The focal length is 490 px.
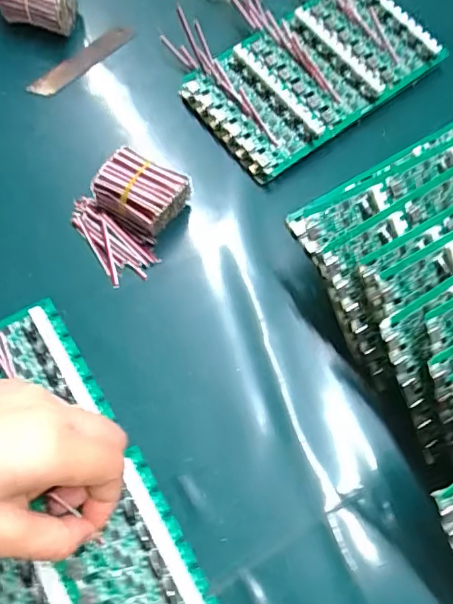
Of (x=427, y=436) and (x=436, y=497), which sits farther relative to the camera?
(x=427, y=436)

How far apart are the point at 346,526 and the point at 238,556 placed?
69mm

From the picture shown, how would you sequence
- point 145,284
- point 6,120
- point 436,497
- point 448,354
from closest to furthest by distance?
point 436,497 < point 448,354 < point 145,284 < point 6,120

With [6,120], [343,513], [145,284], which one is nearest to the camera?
[343,513]

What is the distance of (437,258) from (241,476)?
0.575ft

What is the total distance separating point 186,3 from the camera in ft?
1.41

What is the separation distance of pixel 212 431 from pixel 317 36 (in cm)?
31.5

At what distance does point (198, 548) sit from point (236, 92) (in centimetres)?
31.5

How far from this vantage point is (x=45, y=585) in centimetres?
26.1

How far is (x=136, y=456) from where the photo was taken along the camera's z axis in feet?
0.95

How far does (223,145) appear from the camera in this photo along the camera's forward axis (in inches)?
15.04

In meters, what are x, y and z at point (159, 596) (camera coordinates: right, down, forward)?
(-0.037, 0.165, 0.266)

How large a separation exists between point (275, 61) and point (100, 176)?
0.17 metres

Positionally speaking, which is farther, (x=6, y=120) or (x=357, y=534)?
(x=6, y=120)

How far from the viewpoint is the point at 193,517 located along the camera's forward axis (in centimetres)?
28.5

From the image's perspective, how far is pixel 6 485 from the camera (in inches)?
8.53

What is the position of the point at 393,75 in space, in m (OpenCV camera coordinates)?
(0.128, -0.174, 0.395)

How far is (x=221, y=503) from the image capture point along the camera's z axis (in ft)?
0.96

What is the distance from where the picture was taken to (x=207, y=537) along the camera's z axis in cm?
28.2

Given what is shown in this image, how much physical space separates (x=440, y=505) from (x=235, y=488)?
117mm

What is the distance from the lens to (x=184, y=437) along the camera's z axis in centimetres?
30.2

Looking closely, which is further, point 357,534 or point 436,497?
point 357,534

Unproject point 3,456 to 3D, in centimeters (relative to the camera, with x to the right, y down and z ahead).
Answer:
(-10.1, 7.1, 21.7)
